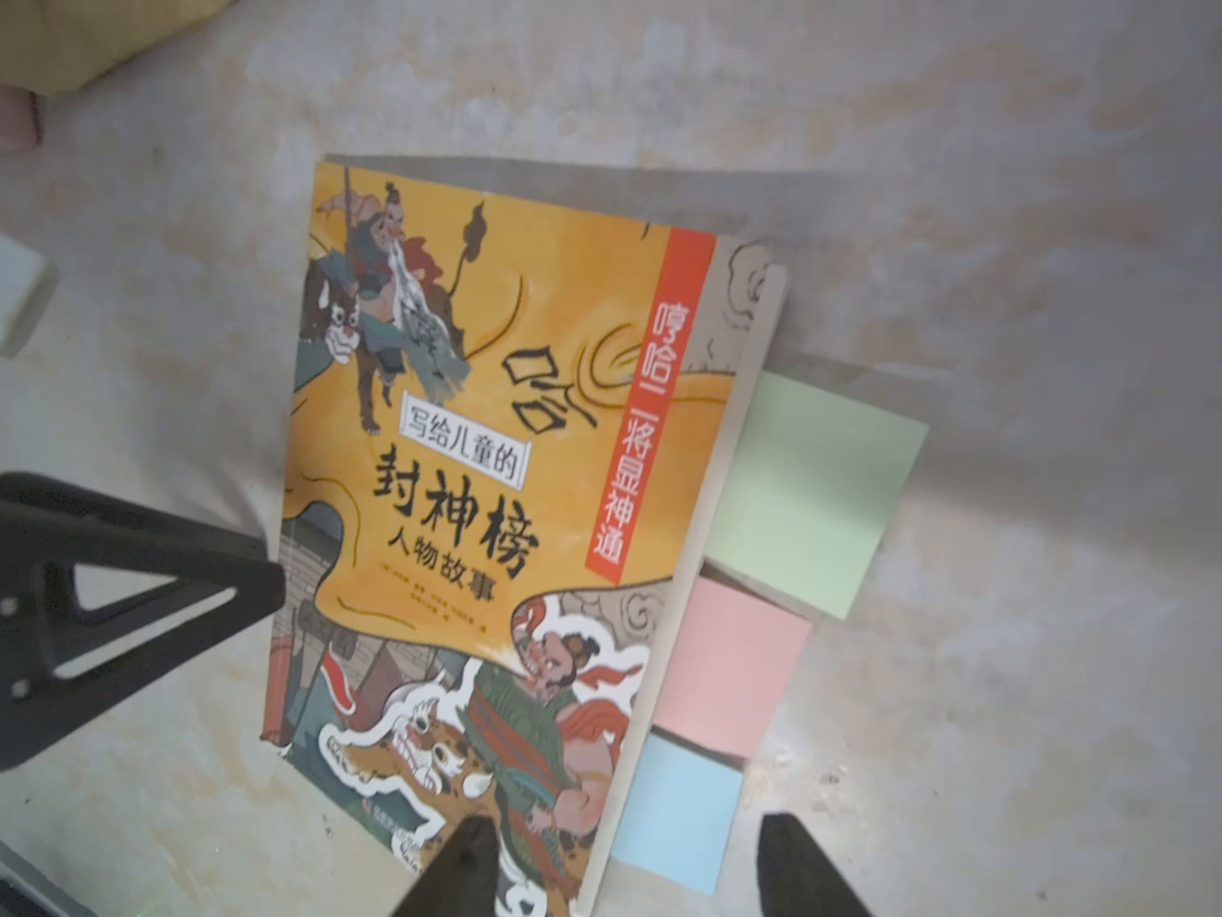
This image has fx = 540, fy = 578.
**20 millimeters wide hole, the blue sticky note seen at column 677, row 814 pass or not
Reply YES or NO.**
NO

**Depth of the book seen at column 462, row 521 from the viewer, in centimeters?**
About 19 centimeters.

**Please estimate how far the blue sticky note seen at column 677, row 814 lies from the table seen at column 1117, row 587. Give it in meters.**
It comes to 0.14 meters.

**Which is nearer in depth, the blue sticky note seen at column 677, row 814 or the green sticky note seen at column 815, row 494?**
The green sticky note is closer.

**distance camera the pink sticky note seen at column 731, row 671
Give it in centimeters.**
Close to 17 centimeters.

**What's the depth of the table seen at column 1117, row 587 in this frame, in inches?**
Maybe 5 inches.

